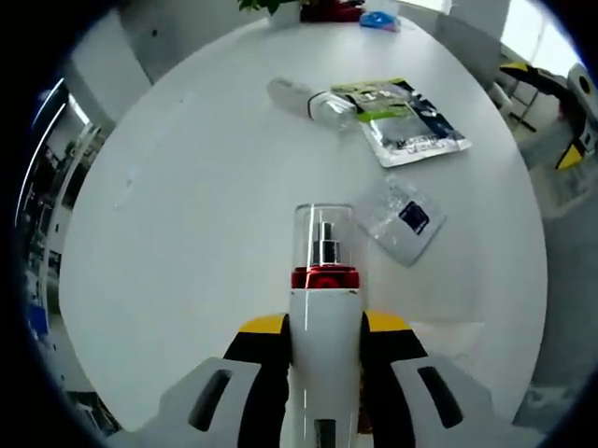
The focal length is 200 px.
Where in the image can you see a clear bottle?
(312, 98)

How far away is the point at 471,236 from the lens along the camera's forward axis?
0.134m

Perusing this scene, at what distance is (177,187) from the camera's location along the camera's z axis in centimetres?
17.9

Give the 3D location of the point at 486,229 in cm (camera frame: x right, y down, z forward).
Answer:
(15.5, -0.1, 13.4)

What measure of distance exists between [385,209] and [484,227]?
103mm

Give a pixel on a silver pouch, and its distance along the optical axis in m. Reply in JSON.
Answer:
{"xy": [402, 121], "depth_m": 0.176}

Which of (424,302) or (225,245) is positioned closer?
(424,302)

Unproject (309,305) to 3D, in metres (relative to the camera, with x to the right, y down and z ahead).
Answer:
(-0.004, 0.038, 0.094)

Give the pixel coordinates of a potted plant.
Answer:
[284, 15]

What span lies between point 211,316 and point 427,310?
165 millimetres

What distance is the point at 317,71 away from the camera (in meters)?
0.240

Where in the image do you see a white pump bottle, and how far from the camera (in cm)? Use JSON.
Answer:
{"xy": [323, 363], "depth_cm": 8.0}

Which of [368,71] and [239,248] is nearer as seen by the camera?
[239,248]

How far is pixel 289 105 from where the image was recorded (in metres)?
0.202

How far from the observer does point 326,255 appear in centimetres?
10.2

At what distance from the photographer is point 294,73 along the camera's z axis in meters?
0.243

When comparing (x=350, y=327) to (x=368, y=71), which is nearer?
(x=350, y=327)

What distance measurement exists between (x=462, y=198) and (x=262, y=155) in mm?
196

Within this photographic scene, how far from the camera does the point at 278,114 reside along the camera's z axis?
20.1 centimetres

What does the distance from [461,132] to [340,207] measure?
194 millimetres

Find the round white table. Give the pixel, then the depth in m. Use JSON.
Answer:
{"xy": [187, 204], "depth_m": 0.168}

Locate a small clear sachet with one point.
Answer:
(400,218)

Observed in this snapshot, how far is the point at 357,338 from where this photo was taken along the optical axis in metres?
0.087
